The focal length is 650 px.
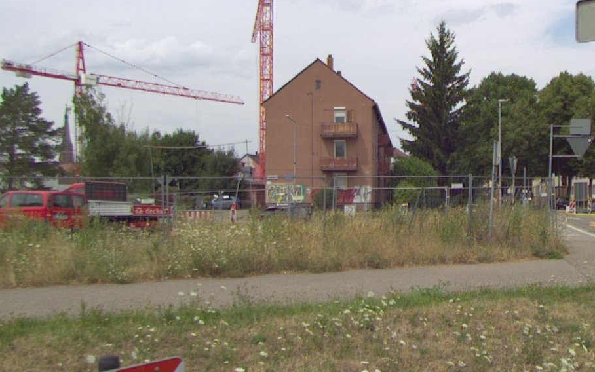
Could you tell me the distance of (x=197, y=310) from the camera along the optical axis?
27.2 feet

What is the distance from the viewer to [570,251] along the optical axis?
1605 centimetres

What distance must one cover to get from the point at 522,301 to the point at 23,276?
8.61 meters

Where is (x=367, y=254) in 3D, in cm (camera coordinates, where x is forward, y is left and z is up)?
(1387, -153, -141)

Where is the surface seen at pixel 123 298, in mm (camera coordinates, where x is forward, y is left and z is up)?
(10369, 2644, -1670)

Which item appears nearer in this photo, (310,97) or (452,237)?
(452,237)

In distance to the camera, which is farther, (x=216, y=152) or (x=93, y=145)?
(x=216, y=152)

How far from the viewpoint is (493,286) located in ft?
32.1

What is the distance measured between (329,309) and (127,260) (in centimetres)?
598

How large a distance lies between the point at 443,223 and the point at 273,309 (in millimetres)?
8353

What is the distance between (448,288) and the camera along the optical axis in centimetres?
962

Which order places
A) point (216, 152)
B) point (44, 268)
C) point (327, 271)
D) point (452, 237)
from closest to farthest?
point (44, 268)
point (327, 271)
point (452, 237)
point (216, 152)

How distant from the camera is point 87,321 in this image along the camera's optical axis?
8.01m

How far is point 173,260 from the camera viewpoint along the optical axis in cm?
1289

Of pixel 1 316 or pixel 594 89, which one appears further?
pixel 594 89

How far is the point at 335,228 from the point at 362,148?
138ft

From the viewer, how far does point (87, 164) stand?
69.5m

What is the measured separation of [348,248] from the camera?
13936 mm

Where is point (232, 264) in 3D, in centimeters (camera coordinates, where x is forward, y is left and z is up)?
(1306, 125, -149)

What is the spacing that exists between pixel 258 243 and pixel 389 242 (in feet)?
9.57

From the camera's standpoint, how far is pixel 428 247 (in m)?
14.3

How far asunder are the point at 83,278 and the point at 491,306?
24.8 feet

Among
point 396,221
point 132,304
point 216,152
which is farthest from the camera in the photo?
point 216,152
